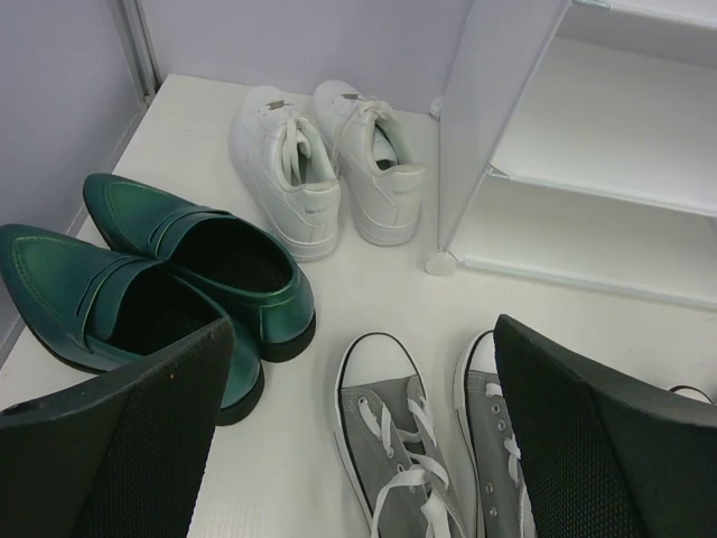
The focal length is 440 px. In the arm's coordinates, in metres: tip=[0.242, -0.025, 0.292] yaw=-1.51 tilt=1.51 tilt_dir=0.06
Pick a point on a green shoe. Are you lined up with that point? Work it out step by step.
Green shoe: at (222, 254)
Going straight down, the gripper lands at: (314, 486)
Error right in the picture ≈ -0.112 m
Error up in the picture ≈ 0.206 m
Picture right, in the arm's axes = (cos(yaw), sin(yaw)) = (cos(-1.51), sin(-1.51)) = (0.061, -0.998)
Picture up, in the arm's axes = (-sin(yaw), cos(yaw)) = (0.998, 0.061)
Move = error right · picture right + error up · picture up = -0.112 · (0.061, -0.998) + 0.206 · (0.998, 0.061) = (0.199, 0.124) m
New position = tip + move = (0.242, -0.025) + (0.199, 0.124) = (0.441, 0.099) m
Distance to move = √(0.199² + 0.124²) = 0.234 m
Lined up (within 0.02 m)? 0.234 ≥ 0.02, so no
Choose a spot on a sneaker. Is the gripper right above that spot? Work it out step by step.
Sneaker: at (384, 434)
Going straight down, the gripper lands at: (314, 486)
Error right in the picture ≈ 0.052 m
Error up in the picture ≈ 0.031 m
Picture right, in the arm's axes = (cos(yaw), sin(yaw)) = (cos(-1.51), sin(-1.51)) = (0.061, -0.998)
Picture up, in the arm's axes = (-sin(yaw), cos(yaw)) = (0.998, 0.061)
Move = error right · picture right + error up · picture up = 0.052 · (0.061, -0.998) + 0.031 · (0.998, 0.061) = (0.034, -0.050) m
New position = tip + move = (0.242, -0.025) + (0.034, -0.050) = (0.276, -0.075) m
Distance to move = √(0.034² + (-0.050)²) = 0.060 m
Lined up (within 0.02 m)? 0.060 ≥ 0.02, so no
